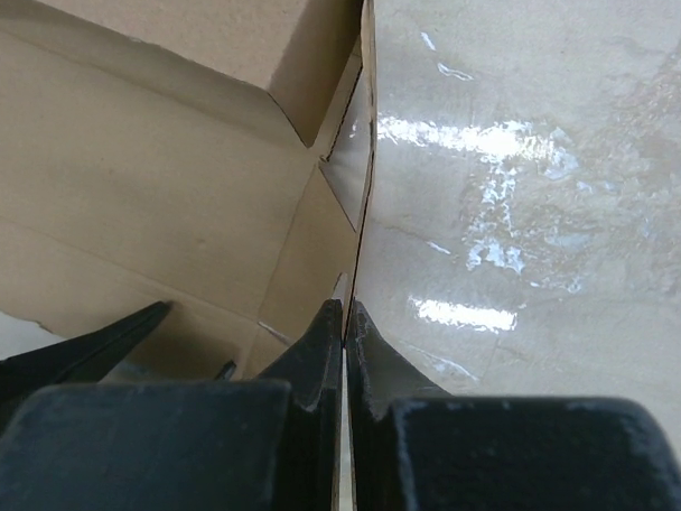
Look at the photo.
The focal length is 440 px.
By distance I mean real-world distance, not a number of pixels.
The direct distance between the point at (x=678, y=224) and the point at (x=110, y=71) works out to 0.288 m.
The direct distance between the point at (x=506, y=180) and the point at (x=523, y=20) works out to 0.074 m.
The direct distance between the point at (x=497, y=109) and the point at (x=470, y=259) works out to 0.074 m.
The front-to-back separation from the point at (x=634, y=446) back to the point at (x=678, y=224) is 0.186 m.
